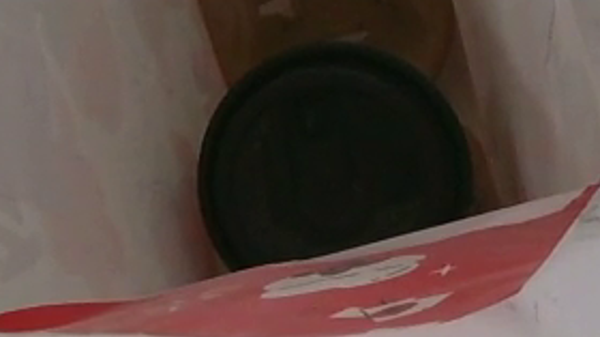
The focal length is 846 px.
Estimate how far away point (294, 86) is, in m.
0.26
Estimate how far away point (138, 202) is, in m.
0.24
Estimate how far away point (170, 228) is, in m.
0.26
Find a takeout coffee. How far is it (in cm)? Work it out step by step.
Pixel: (333, 159)
Edges: (197, 181), (454, 113)
Apparent size = sqrt((454 - 197)^2 + (181 - 113)^2) = 266 px
True size: about 8.5 cm
Distance = focal length * true size / apparent size = 846 * 8.5 / 266 = 27.0 cm
